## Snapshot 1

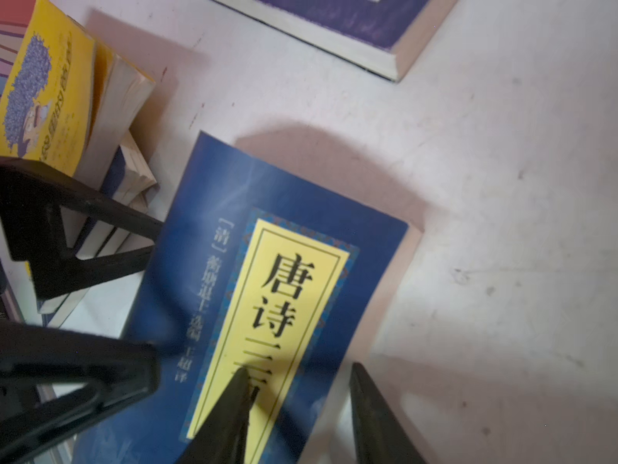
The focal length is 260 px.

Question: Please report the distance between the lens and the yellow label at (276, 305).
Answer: Around 94 millimetres.

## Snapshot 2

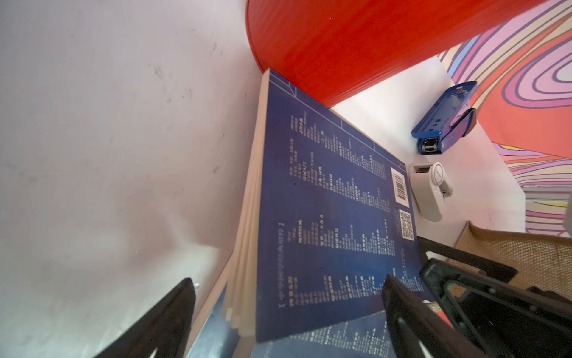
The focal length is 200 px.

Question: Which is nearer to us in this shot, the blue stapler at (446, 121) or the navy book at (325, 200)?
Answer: The nearer one is the navy book.

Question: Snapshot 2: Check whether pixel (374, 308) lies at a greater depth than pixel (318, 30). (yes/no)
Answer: Yes

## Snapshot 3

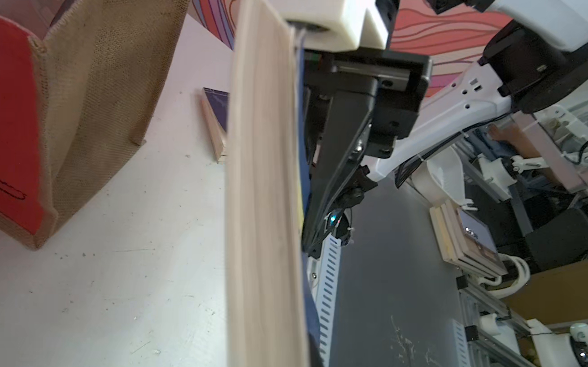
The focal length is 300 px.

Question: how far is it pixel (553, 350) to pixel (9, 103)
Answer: The distance is about 1118 millimetres.

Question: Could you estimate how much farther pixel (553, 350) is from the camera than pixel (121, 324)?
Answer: About 484 millimetres further away.

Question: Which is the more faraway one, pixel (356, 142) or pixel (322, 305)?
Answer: Pixel (322, 305), it's more distant.

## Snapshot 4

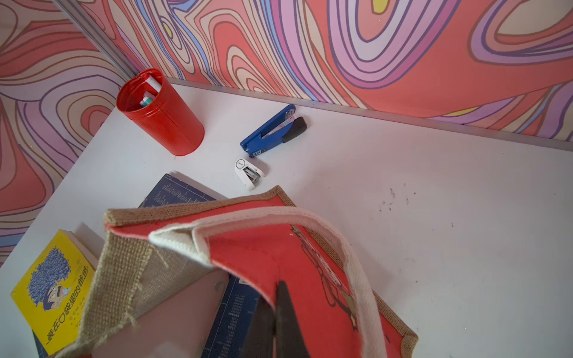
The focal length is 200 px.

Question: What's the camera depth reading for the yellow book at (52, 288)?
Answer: Roughly 399 millimetres.

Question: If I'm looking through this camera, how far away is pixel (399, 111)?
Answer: Estimated at 462 millimetres.

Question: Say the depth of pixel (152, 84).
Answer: Roughly 429 millimetres.

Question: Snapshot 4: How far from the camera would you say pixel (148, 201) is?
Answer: 444 millimetres from the camera.

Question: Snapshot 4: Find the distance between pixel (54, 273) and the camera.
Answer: Estimated at 411 millimetres.

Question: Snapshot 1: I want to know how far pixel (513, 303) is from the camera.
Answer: Around 81 millimetres.

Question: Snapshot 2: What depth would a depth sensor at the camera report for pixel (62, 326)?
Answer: 88 millimetres from the camera.

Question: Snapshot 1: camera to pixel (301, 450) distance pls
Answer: Depth: 98 millimetres.

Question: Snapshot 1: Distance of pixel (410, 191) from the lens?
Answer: About 98 millimetres.

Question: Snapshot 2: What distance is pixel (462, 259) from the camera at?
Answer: 190 millimetres or so.

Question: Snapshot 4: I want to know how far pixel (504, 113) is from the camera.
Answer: Looks like 384 millimetres.

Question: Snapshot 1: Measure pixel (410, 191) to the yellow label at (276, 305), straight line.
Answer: 63 millimetres

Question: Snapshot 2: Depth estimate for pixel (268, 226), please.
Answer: Estimated at 96 millimetres.

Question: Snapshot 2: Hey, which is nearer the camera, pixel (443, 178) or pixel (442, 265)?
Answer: Pixel (442, 265), it seems.

